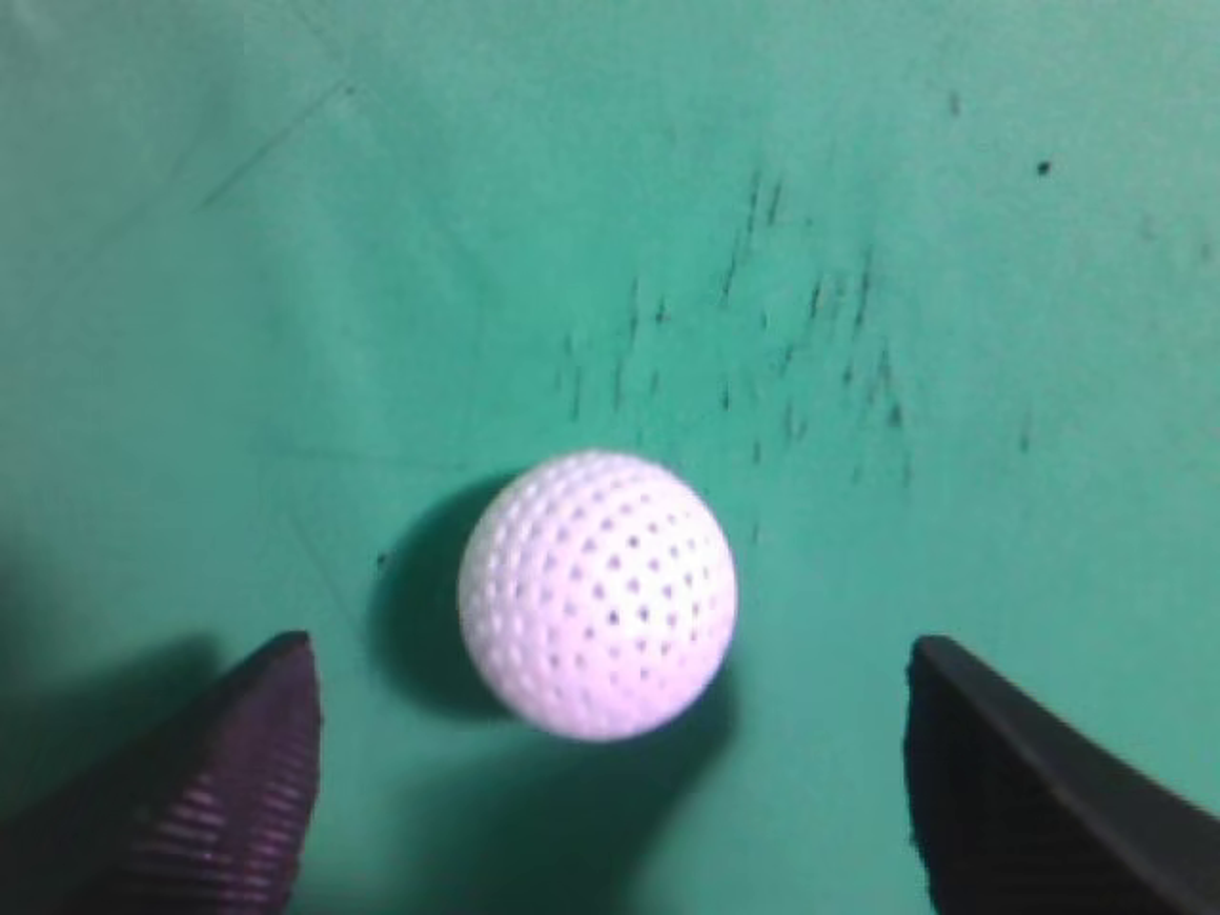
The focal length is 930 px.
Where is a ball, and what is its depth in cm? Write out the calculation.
Location: (599, 576)
Endpoints: (498, 496), (699, 697)
Apparent span = sqrt((699 - 498)**2 + (697 - 496)**2) = 284 px
Physical span ~ 4.1 cm
Depth = focal length * physical span / apparent span = 930 * 4.1 / 284 = 13.4 cm
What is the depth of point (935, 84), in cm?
15.3
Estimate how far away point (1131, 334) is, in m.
0.16
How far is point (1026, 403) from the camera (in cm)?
16.3
